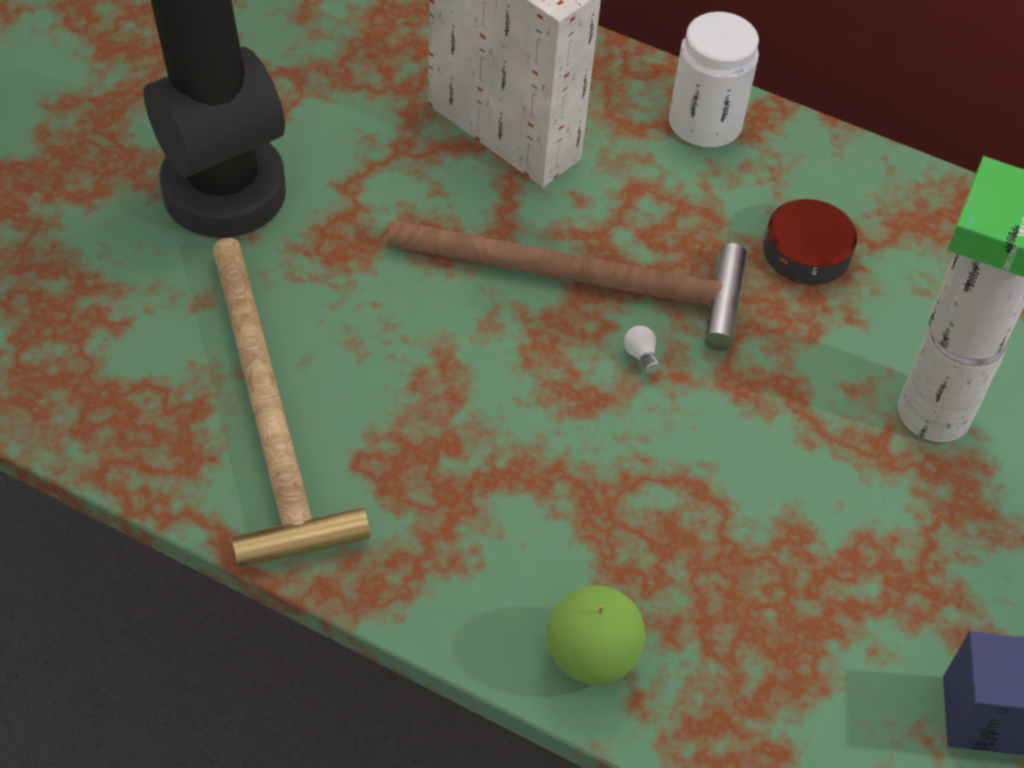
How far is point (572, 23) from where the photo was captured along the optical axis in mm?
1481

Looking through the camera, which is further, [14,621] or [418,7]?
[14,621]

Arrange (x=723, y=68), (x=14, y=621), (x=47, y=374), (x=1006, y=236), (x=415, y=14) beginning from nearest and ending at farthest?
(x=1006, y=236) → (x=47, y=374) → (x=723, y=68) → (x=415, y=14) → (x=14, y=621)

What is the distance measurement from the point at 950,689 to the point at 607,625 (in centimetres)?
28.0

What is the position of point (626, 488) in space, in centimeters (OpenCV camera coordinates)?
(9.8, 9.0, 143.0)

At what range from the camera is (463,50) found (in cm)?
159.1

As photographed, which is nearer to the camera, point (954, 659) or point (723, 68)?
point (954, 659)

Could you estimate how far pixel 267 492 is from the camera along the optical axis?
140.9 centimetres

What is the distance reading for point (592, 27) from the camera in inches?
59.59

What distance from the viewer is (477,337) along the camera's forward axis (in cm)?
151.9

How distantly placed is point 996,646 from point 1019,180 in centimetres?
35.9

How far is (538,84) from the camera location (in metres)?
1.538

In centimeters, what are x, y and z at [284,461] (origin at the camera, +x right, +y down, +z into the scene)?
(-19.1, 6.5, 139.8)

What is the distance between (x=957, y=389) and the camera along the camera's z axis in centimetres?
140.8

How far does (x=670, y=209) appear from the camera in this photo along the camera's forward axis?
1.625 m

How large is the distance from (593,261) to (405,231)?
178mm

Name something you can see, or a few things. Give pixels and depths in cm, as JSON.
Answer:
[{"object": "bulb", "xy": [642, 346], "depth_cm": 149.3}, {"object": "hammer", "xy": [596, 272], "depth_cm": 154.3}]

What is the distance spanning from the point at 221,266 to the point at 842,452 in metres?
0.584
